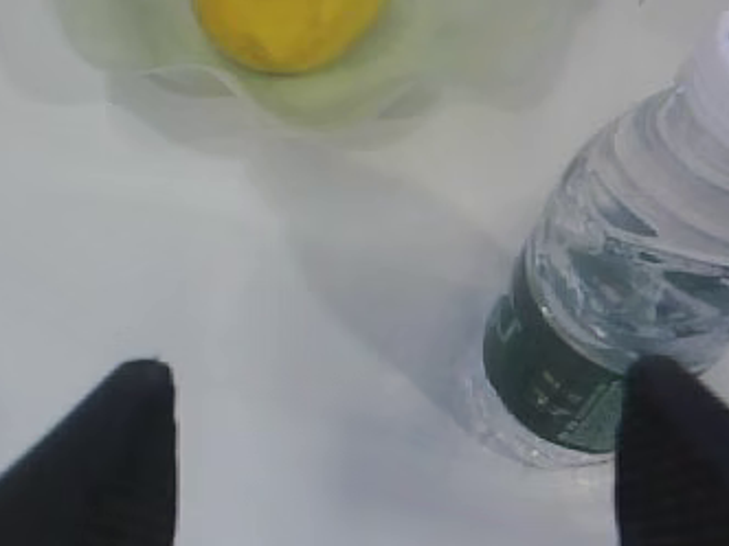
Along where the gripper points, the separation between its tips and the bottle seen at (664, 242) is 120 mm.
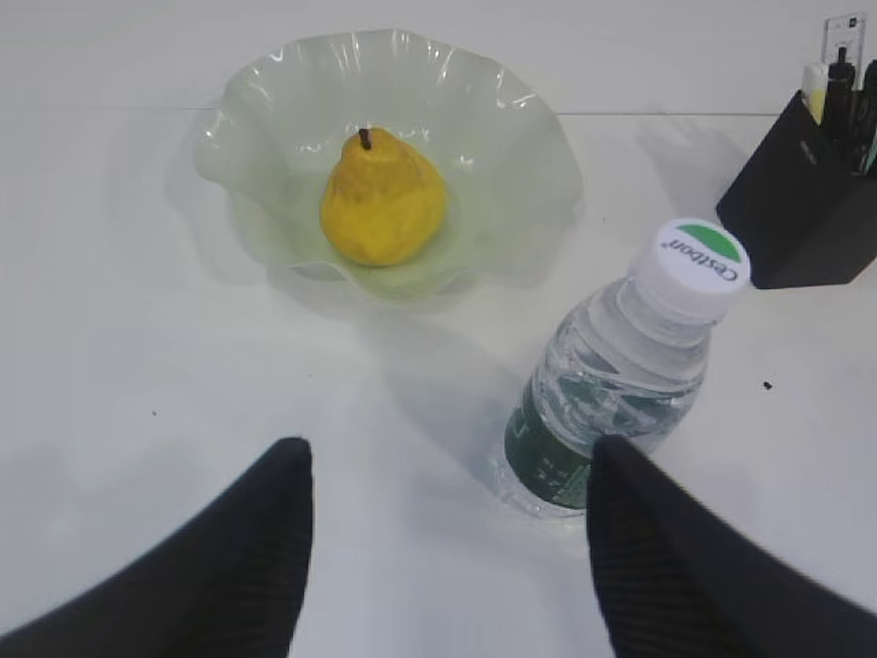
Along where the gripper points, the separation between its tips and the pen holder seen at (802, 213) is 293 mm.
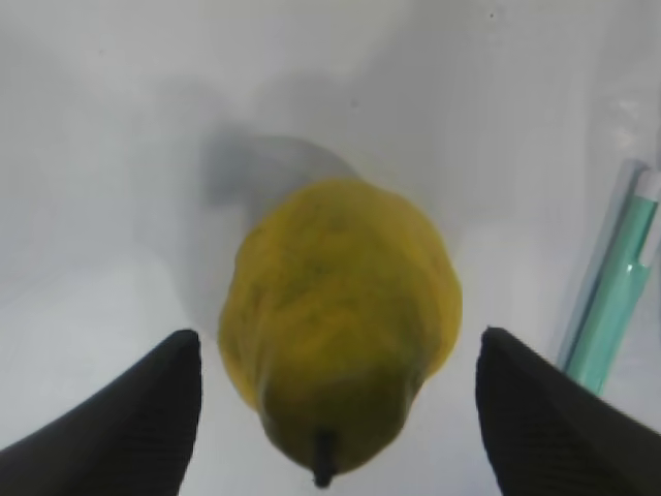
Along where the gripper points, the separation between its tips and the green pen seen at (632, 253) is 83 mm.
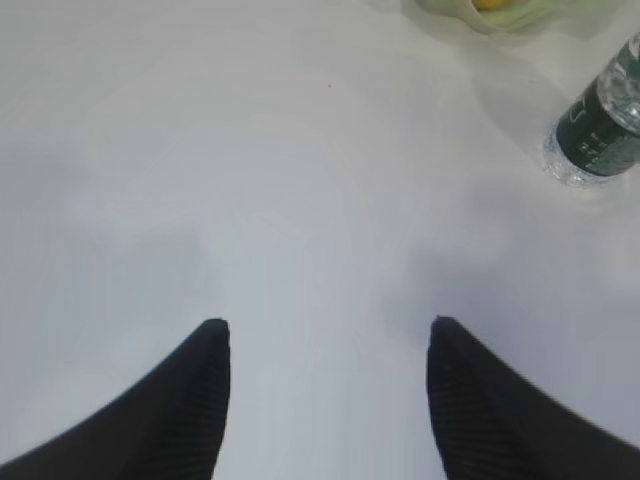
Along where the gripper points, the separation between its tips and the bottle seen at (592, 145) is 224 mm.
